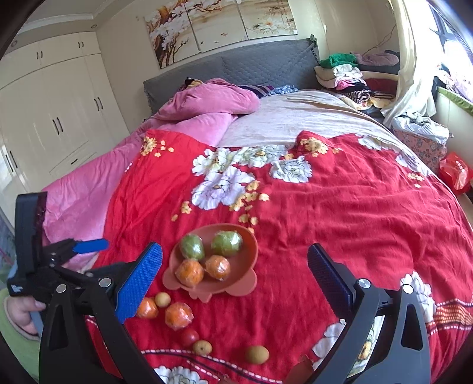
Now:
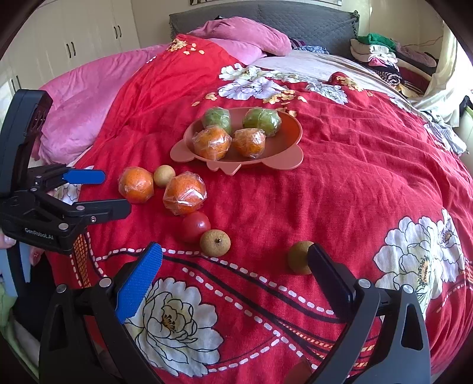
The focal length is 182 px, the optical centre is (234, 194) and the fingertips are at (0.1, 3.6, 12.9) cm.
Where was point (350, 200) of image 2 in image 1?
[293, 311]
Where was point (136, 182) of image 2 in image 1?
[145, 310]
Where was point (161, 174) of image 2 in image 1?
[160, 300]
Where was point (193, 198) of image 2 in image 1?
[184, 322]
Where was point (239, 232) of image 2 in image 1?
[217, 339]
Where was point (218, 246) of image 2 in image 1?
[204, 351]
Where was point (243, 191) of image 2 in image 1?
[216, 312]
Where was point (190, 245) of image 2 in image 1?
[188, 348]
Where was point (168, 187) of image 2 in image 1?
[166, 314]
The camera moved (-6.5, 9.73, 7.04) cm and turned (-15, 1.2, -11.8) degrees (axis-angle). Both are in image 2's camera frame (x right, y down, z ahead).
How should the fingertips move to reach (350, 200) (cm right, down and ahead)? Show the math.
Same point in image 1: (293, 311)
Lens distortion: too large to triangulate
Depth by eye ≈ 14.5 cm
Right of the camera ≈ 10.9 cm
Down from the camera ≈ 0.6 cm
From the fingertips = (right, down, depth) − fingertips = (10.9, 0.6, 14.5) − (0.1, 3.6, 12.9) = (10.8, -3.0, 1.6) cm
If I closed now, would that point be between the fingertips? no
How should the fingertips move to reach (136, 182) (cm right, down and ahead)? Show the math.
Same point in image 1: (145, 310)
Lens distortion: too large to triangulate
Depth by eye ≈ 16.8 cm
Right of the camera ≈ -10.1 cm
Down from the camera ≈ -1.3 cm
From the fingertips = (right, down, depth) − fingertips = (-10.1, -1.3, 16.8) − (0.1, 3.6, 12.9) = (-10.2, -4.9, 3.9) cm
If I closed now, would that point be between the fingertips? no
